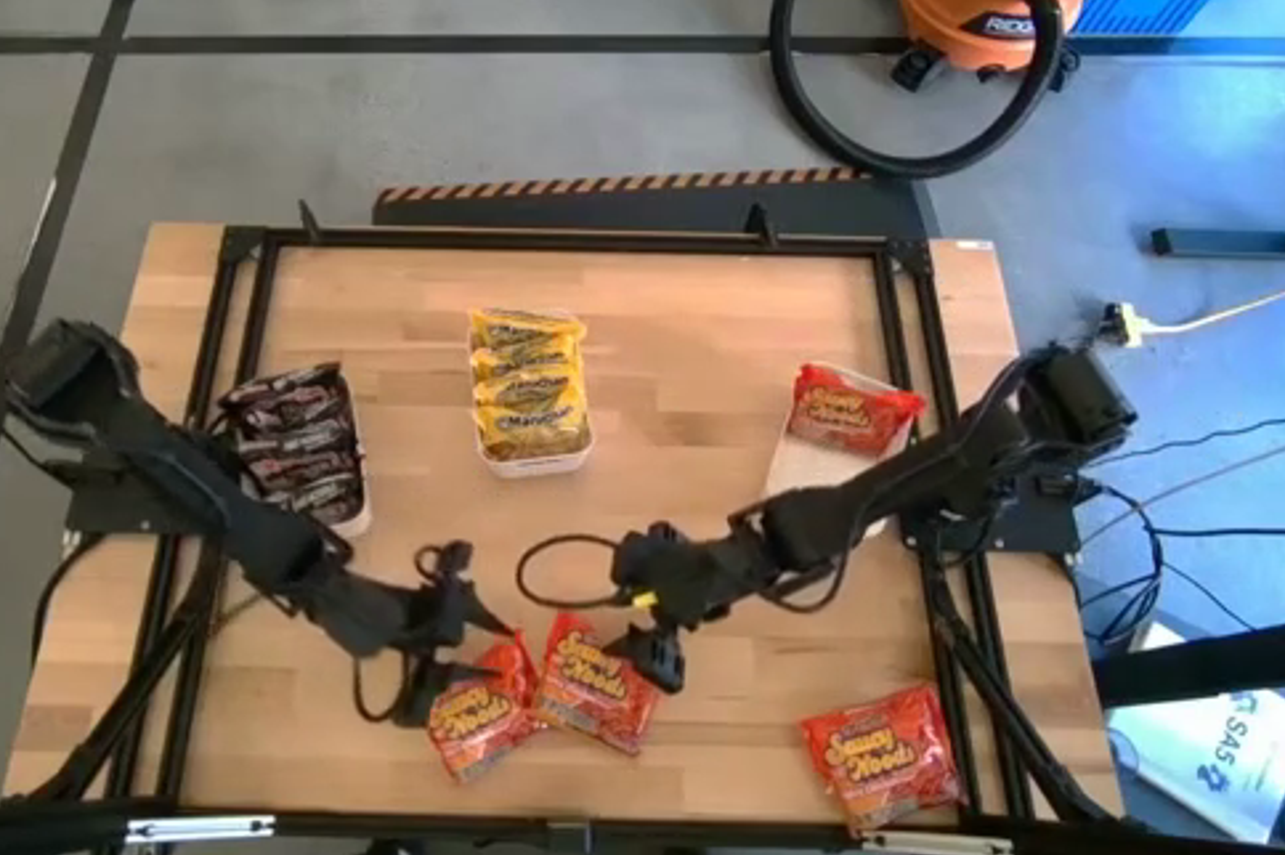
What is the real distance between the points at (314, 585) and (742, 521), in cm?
38.9
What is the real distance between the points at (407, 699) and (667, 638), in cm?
25.2
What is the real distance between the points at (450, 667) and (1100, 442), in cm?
59.4
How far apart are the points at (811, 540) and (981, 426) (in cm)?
16.7
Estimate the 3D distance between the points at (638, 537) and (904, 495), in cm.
25.3
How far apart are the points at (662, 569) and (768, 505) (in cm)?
11.4
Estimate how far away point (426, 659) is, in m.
0.822
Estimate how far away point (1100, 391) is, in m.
0.668
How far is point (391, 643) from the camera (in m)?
0.804
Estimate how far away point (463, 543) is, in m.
0.856
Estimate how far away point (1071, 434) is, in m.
0.677
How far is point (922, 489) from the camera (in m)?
0.689
